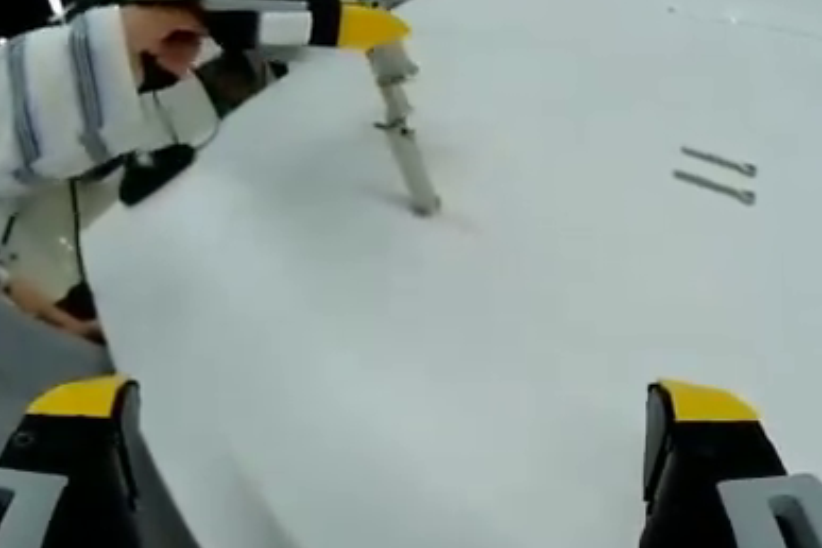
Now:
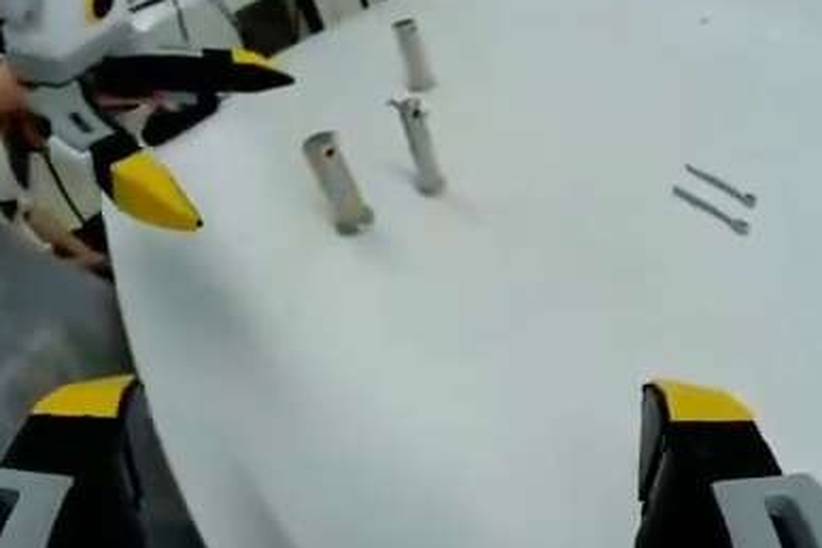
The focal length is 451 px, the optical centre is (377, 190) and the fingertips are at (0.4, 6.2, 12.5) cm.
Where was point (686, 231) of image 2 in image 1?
[686, 212]
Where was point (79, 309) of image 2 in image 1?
[69, 365]
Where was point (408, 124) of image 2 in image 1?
[397, 144]
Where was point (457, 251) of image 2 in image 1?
[460, 264]
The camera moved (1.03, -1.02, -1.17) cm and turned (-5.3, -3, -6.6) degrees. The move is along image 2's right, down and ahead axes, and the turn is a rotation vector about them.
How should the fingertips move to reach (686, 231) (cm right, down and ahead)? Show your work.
Same point in image 1: (686, 212)
Lens distortion: too large to triangulate
Depth ~ 19.8 cm
Right of the camera ~ 16.4 cm
Down from the camera ~ 2.2 cm
Offset = (right, down, depth) - fingertips = (16.4, 2.2, 19.8) - (0.4, 6.2, 12.5) = (16.0, -4.0, 7.3) cm
Between the fingers? no
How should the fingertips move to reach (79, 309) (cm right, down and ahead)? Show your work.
Same point in image 1: (69, 365)
Lens distortion: too large to triangulate
Depth ~ 26.8 cm
Right of the camera ~ -21.7 cm
Down from the camera ~ 8.6 cm
Offset = (right, down, depth) - fingertips = (-21.7, 8.6, 26.8) - (0.4, 6.2, 12.5) = (-22.1, 2.4, 14.3) cm
Between the fingers? no
